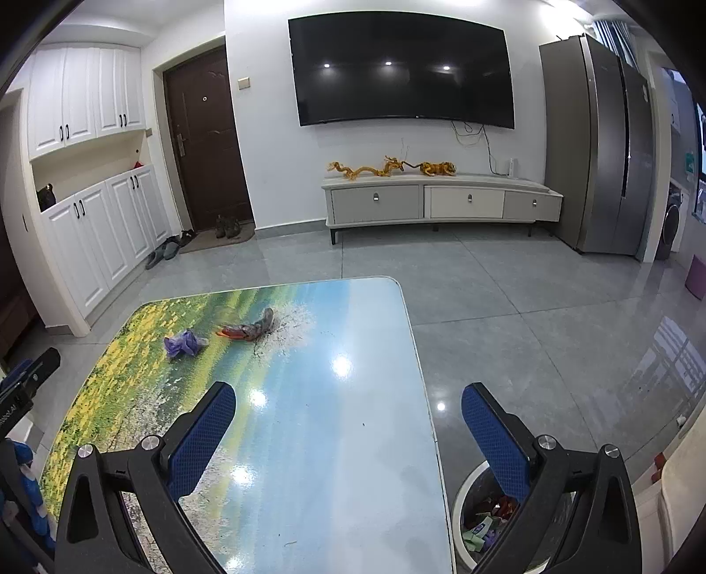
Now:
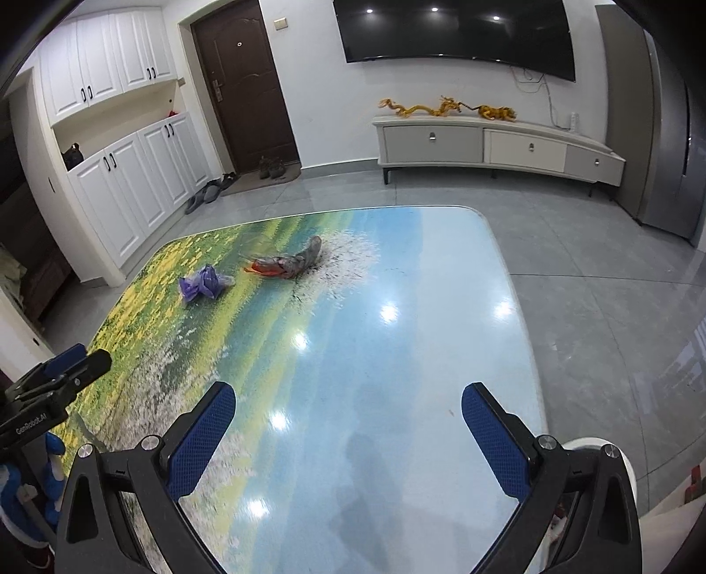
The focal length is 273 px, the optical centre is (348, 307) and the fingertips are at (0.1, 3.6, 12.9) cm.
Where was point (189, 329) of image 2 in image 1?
[176, 378]
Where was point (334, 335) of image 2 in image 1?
[285, 382]
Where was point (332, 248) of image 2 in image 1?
[281, 317]
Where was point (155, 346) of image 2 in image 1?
[147, 391]
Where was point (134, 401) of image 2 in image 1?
[134, 433]
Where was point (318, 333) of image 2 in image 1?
[273, 382]
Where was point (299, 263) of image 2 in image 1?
[257, 330]
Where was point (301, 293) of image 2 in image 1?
[260, 351]
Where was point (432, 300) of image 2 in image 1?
[355, 355]
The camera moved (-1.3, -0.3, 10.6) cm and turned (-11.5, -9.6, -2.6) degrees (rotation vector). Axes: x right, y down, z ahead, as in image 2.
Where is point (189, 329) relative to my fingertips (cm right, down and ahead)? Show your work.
Match in image 1: (176, 378)
Lens distortion: too large to triangulate
Depth by eye ≈ 26.9 cm
Right of the camera ≈ -17.9 cm
Down from the camera ≈ 2.4 cm
From the fingertips = (right, down, depth) − fingertips = (-17.9, 2.4, 26.9) − (0.1, 3.6, 12.9) = (-18.0, -1.2, 14.0) cm
Between the fingers? no
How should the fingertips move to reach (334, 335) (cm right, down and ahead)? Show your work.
Match in image 1: (285, 382)
Lens distortion: too large to triangulate
Depth by eye ≈ 22.7 cm
Right of the camera = (x − centre x) × depth / focal length = (334 − 348) × 22.7 / 273 = -1.2 cm
Down from the camera = (y − centre y) × depth / focal length = (335 − 307) × 22.7 / 273 = 2.3 cm
From the fingertips = (right, down, depth) − fingertips = (-1.2, 2.3, 22.7) − (0.1, 3.6, 12.9) = (-1.3, -1.3, 9.8) cm
Between the fingers? no
